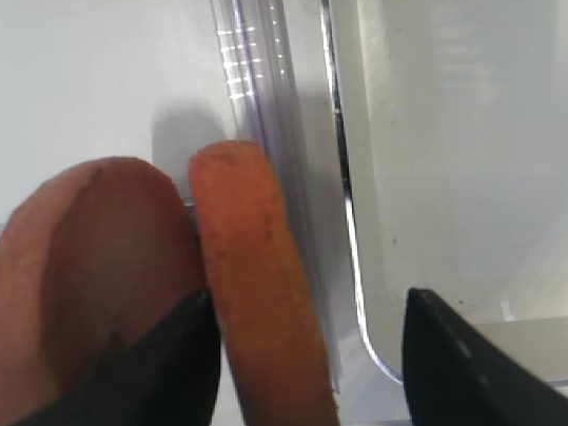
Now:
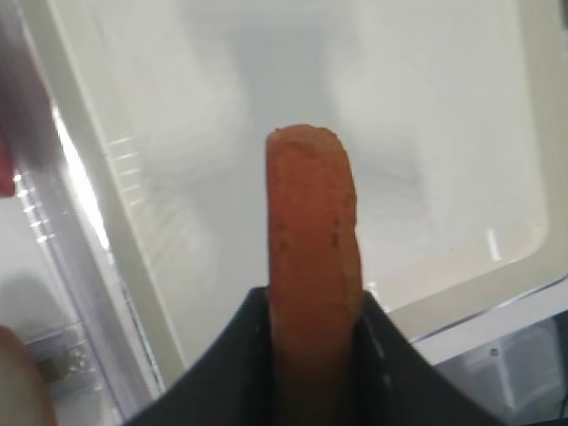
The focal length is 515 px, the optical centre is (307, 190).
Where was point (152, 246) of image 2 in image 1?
[380, 108]
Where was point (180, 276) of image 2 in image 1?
[408, 165]
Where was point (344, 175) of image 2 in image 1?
moved
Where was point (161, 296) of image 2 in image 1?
[373, 189]
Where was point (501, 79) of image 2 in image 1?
out of view
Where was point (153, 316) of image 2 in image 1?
[355, 215]
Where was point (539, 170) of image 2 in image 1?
out of view
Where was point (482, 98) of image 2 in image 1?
out of view
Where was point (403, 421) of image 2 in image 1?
on the gripper
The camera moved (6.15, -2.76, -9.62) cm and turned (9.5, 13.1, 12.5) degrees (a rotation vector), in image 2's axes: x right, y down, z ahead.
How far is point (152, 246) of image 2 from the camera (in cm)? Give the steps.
Same point in image 1: (380, 108)
Lens distortion: small
Corrected for the turn = (380, 108) rotated by (-9.5, -13.1, -12.5) degrees = (252, 193)
Shift in x = 252 − 152 = 100 px
Pixels from centre = 252 − 307 = -55 px
Depth = (focal length × move right − pixels from centre × move ahead) ÷ shift = (515 × 6.15 − (-55) × (-9.62)) ÷ 100 = (3167.25 − 529.1) ÷ 100 = 2638.15 ÷ 100 = 26.4 cm
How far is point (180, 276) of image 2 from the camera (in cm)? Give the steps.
Same point in image 1: (408, 165)
Lens distortion: small
Corrected for the turn = (408, 165) rotated by (-9.5, -13.1, -12.5) degrees = (291, 242)
Shift in x = 291 − 180 = 111 px
Pixels from centre = 291 − 307 = -16 px
Depth = (focal length × move right − pixels from centre × move ahead) ÷ shift = (515 × 6.15 − (-16) × (-9.62)) ÷ 111 = (3167.25 − 153.92) ÷ 111 = 3013.33 ÷ 111 = 27.1 cm
